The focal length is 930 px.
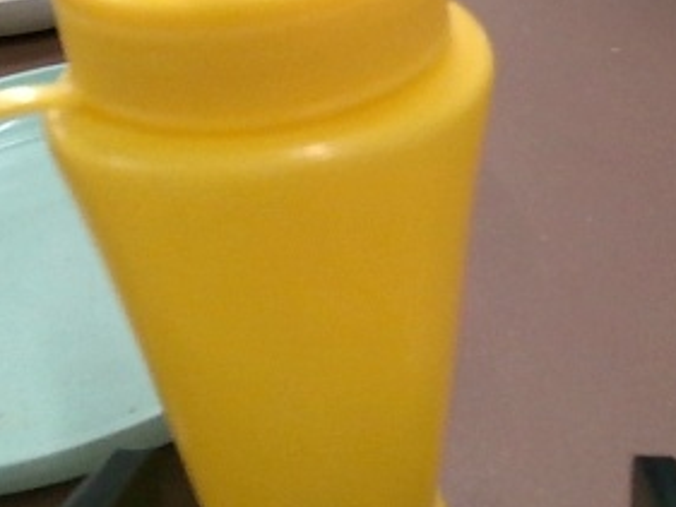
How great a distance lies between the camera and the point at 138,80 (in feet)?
0.25

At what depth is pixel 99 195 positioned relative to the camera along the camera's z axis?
0.269 feet

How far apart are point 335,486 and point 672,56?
32.2 centimetres

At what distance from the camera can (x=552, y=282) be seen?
26.9cm

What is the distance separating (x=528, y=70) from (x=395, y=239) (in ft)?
1.02

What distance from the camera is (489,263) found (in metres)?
0.28

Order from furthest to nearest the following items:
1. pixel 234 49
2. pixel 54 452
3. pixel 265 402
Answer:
pixel 54 452
pixel 265 402
pixel 234 49

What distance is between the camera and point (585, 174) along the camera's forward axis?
12.27 inches

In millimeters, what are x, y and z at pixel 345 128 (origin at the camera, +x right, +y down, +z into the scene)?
(1, -10, 77)

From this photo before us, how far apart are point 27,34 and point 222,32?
42.3cm

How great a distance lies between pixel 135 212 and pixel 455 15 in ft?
0.11

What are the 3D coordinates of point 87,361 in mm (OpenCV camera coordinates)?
(-64, 27, 258)

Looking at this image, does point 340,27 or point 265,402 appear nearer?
point 340,27

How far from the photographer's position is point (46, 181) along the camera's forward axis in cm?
33.2

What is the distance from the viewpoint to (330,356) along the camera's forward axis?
3.53 inches

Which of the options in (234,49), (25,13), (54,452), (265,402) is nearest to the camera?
(234,49)

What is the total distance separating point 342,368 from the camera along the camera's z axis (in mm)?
91

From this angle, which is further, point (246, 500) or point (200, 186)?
point (246, 500)

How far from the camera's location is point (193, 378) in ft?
0.31

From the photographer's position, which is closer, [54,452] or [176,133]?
[176,133]

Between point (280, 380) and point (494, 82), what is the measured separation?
11.76 inches

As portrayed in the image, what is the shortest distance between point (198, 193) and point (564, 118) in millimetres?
285

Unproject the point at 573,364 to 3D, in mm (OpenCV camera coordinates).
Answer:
(62, 29, 242)
